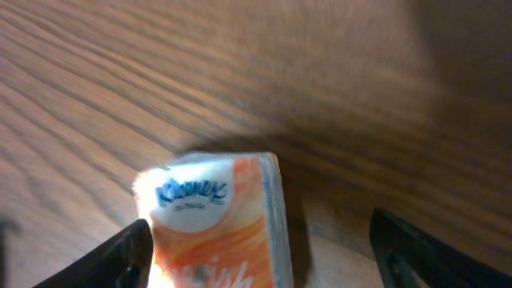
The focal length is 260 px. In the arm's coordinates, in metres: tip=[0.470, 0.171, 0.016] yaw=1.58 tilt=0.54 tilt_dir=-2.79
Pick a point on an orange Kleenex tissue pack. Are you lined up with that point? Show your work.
Orange Kleenex tissue pack: at (210, 201)
Going straight down, the gripper lands at: (253, 238)
Error right in the image ≈ -0.014 m
Error up in the image ≈ 0.014 m
Image right, in the arm's axes = (cos(yaw), sin(yaw)) = (cos(1.58), sin(1.58)) = (-0.009, 1.000)
Image up, in the arm's axes = (-sin(yaw), cos(yaw)) = (-1.000, -0.009)
Move = error right × image right + error up × image up = -0.014 × (-0.009, 1.000) + 0.014 × (-1.000, -0.009) = (-0.014, -0.014) m
Goal = tip + move = (0.470, 0.171) + (-0.014, -0.014) = (0.456, 0.157) m
Length of the move = √((-0.014)² + (-0.014)²) = 0.01980 m
Lined up (within 0.02 m)? 0.01980 < 0.02, so yes
